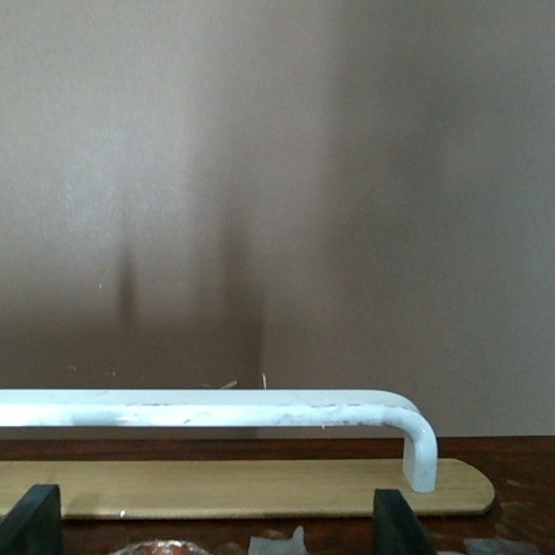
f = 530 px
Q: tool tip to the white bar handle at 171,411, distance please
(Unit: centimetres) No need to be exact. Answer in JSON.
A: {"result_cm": 3}
